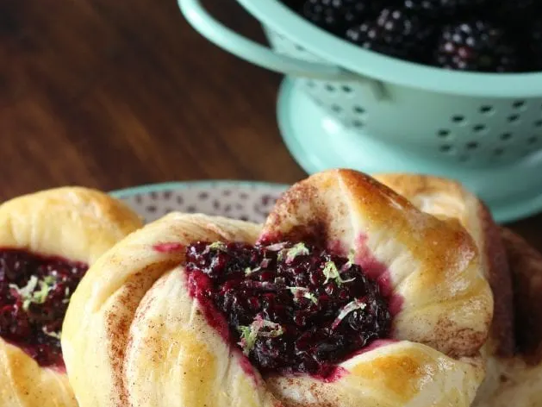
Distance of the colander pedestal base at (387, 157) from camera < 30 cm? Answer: Nope
